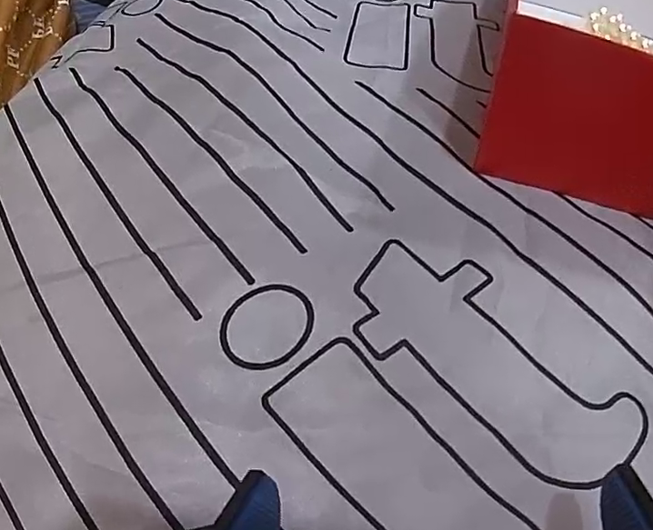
Out of the spot at (413, 413) and the spot at (288, 185), which one is the farther away?

spot at (288, 185)

Out of the spot at (11, 143) and the spot at (141, 528), which one is the farther away?

spot at (11, 143)

Out of the spot at (340, 166) and the spot at (572, 95), which one is the farther away?

spot at (340, 166)

What's the z-distance of the spot at (326, 255) from the camera in cm? Number only.

17.1

